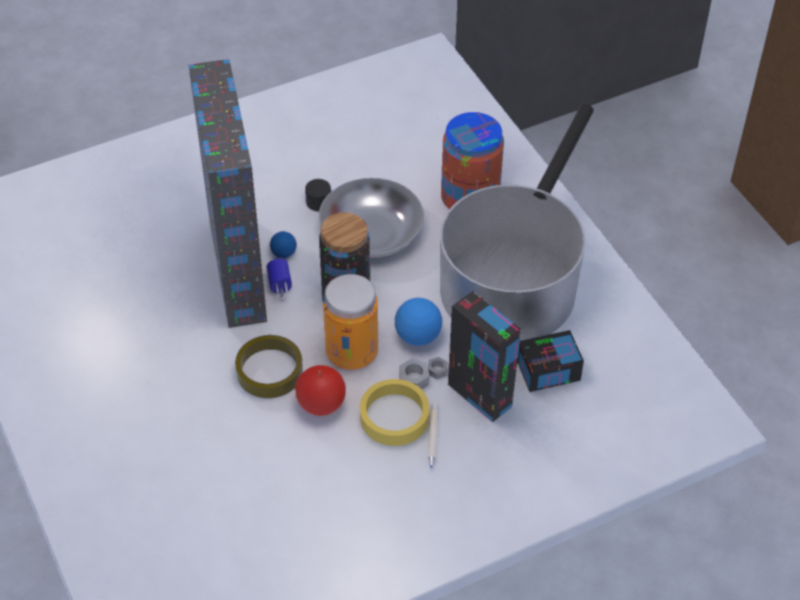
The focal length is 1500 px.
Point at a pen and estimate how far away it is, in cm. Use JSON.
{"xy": [433, 433], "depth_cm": 198.0}
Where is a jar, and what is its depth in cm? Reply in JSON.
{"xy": [350, 322], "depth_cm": 197.7}
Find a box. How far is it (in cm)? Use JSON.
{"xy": [229, 191], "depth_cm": 190.1}
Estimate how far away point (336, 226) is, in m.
2.029
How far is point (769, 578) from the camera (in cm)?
284.7
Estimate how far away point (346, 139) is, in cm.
235.1
